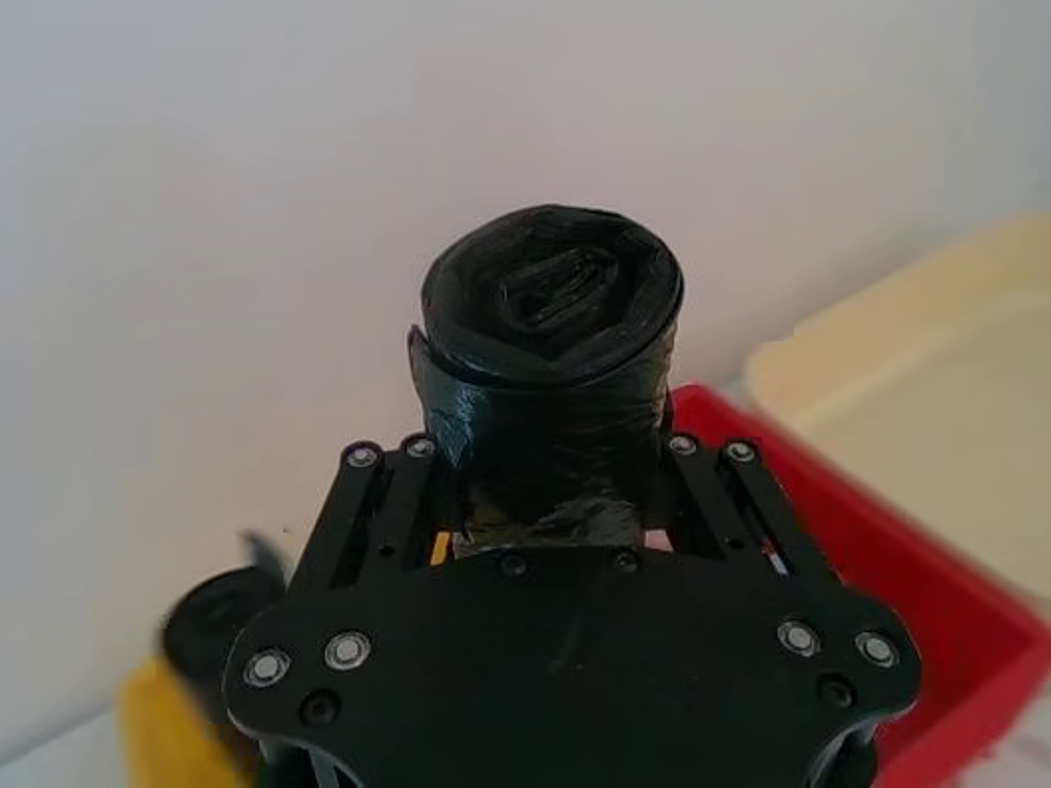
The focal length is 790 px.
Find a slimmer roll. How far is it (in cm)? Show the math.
Location: (541, 354)
Endpoints: (413, 377), (665, 377)
Apparent size = 665 - 413 = 252 px
Real size ≈ 4.6 cm
Distance = focal length * real size / apparent size = 790 * 4.6 / 252 = 14.4 cm
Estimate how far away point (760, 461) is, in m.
0.153
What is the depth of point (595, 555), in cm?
12.0
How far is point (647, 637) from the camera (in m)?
0.106
